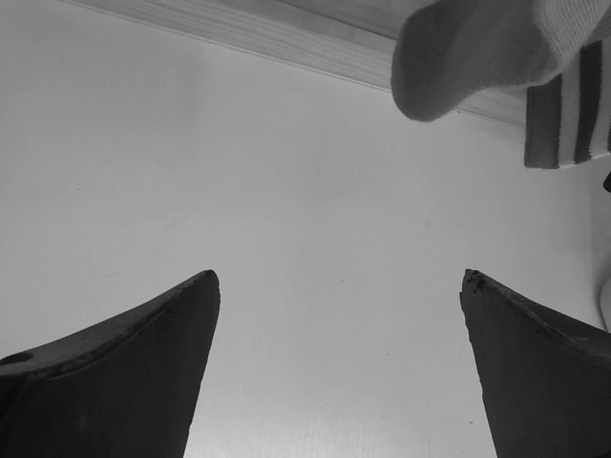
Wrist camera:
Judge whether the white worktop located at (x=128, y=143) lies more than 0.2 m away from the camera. yes
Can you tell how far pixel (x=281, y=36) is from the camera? approx. 0.324 m
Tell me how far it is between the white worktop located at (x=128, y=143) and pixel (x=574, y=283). approx. 0.495 m
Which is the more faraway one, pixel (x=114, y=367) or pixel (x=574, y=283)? pixel (x=574, y=283)
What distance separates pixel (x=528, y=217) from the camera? approx. 0.450 m
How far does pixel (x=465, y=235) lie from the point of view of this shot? approx. 0.410 m
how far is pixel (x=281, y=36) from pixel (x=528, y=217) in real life approx. 0.332 m
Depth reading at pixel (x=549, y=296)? approx. 0.447 m
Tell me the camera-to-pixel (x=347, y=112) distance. approx. 0.375 m
